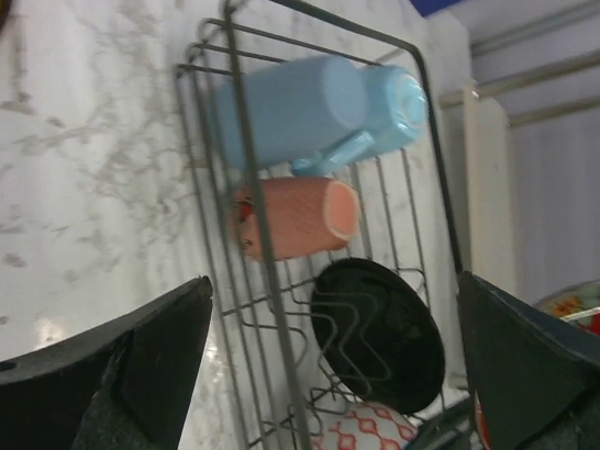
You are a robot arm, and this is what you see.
The physical length of the black dish at (384, 351) comes to roughly fourteen centimetres.
Looking at the blue mug at (306, 102) and the black dish at (384, 351), the one further back is the black dish.
The distance separating the blue mug at (306, 102) and the rack at (274, 387) is roughly twenty-five centimetres.
